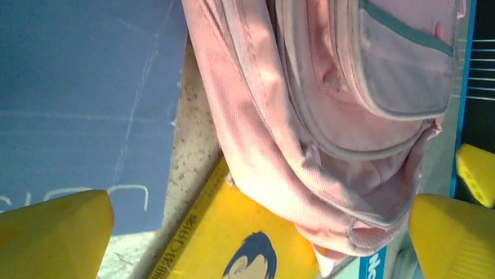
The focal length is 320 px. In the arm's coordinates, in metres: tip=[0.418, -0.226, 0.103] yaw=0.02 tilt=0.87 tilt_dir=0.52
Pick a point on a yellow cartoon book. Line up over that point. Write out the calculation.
Yellow cartoon book: at (229, 245)
Spot straight below the gripper: (134, 152)
Gap right in the picture ≈ 0.053 m
Gap up in the picture ≈ -0.066 m
Picture right, in the arm's axes = (cos(yaw), sin(yaw)) = (cos(0.02), sin(0.02)) = (1.000, 0.020)
Picture up, in the arm's axes = (-sin(yaw), cos(yaw)) = (-0.020, 1.000)
Move = gap right × picture right + gap up × picture up = 0.053 × (1.000, 0.020) + (-0.066) × (-0.020, 1.000) = (0.054, -0.065) m
New position = tip + move = (0.418, -0.226) + (0.054, -0.065) = (0.472, -0.291) m
Distance to move = √(0.054² + (-0.065)²) = 0.085 m
Already lined up (within 0.02 m)? 0.085 ≥ 0.02, so no
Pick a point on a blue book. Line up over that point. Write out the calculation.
Blue book: at (91, 27)
Spot straight below the gripper: (134, 152)
Gap right in the picture ≈ -0.017 m
Gap up in the picture ≈ 0.057 m
Picture right, in the arm's axes = (cos(yaw), sin(yaw)) = (cos(0.02), sin(0.02)) = (1.000, 0.020)
Picture up, in the arm's axes = (-sin(yaw), cos(yaw)) = (-0.020, 1.000)
Move = gap right × picture right + gap up × picture up = -0.017 × (1.000, 0.020) + 0.057 × (-0.020, 1.000) = (-0.018, 0.057) m
New position = tip + move = (0.418, -0.226) + (-0.018, 0.057) = (0.400, -0.169) m
Distance to move = √((-0.018)² + 0.057²) = 0.060 m
Already lined up (within 0.02 m)? 0.060 ≥ 0.02, so no
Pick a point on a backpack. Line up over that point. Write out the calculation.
Backpack: at (325, 3)
Spot straight below the gripper: (134, 152)
Gap right in the picture ≈ 0.071 m
Gap up in the picture ≈ 0.072 m
Picture right, in the arm's axes = (cos(yaw), sin(yaw)) = (cos(0.02), sin(0.02)) = (1.000, 0.020)
Picture up, in the arm's axes = (-sin(yaw), cos(yaw)) = (-0.020, 1.000)
Move = gap right × picture right + gap up × picture up = 0.071 × (1.000, 0.020) + 0.072 × (-0.020, 1.000) = (0.070, 0.073) m
New position = tip + move = (0.418, -0.226) + (0.070, 0.073) = (0.488, -0.153) m
Distance to move = √(0.070² + 0.073²) = 0.101 m
Already lined up (within 0.02 m)? 0.101 ≥ 0.02, so no
